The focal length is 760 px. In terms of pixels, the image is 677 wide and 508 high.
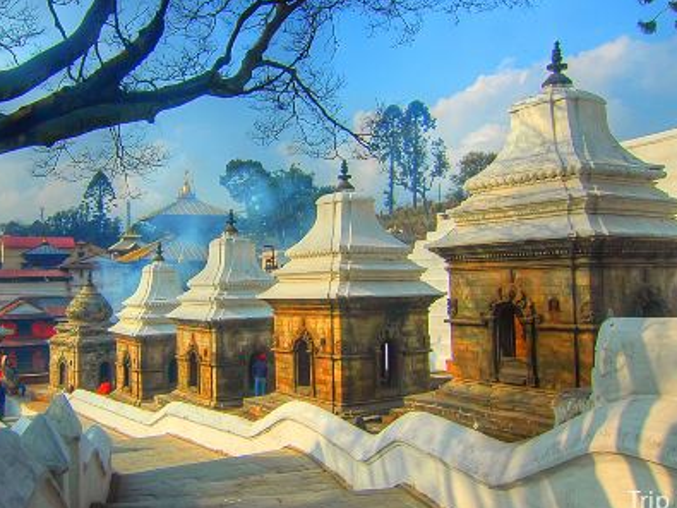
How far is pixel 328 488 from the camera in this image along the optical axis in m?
7.14

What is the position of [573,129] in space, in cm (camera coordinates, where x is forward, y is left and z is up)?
(902, -264, 141)

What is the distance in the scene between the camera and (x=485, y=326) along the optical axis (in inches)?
349

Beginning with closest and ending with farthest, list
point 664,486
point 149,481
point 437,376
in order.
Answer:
point 664,486, point 149,481, point 437,376

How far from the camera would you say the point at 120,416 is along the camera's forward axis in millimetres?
19137

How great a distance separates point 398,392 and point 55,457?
34.5ft

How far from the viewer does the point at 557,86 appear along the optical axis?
367 inches

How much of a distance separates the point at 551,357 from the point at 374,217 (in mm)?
7639

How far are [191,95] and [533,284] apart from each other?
13.9 feet

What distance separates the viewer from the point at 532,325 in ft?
27.6

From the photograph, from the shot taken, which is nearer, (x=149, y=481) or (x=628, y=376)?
(x=628, y=376)

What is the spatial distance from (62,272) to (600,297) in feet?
152

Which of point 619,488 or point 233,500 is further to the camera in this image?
point 233,500

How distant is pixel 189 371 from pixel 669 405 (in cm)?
1592

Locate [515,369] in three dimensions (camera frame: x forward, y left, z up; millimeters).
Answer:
(8599, -1890, -1253)

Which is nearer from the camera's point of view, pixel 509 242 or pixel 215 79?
pixel 215 79

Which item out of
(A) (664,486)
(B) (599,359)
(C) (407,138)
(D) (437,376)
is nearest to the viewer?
(A) (664,486)

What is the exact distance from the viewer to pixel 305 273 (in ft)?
47.2

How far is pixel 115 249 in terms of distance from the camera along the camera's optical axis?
58.0 m

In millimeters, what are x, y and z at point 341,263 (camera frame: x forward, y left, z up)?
(14035, -40, -170)

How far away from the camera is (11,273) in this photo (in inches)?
1881

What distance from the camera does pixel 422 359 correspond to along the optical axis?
46.6ft

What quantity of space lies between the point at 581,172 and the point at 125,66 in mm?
5036
